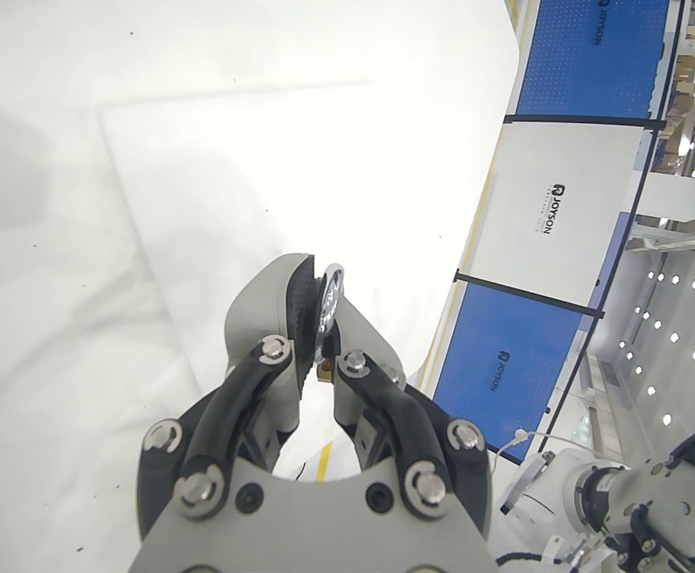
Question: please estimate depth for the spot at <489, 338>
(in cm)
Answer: 294.1 centimeters

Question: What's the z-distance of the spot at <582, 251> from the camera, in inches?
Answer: 98.2 inches

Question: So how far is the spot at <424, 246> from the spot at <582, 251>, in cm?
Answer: 271.5 centimeters

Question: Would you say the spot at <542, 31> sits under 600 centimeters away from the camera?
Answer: Yes

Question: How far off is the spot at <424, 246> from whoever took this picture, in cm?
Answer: 43.2 centimeters

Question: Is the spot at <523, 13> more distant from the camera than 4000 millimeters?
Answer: No

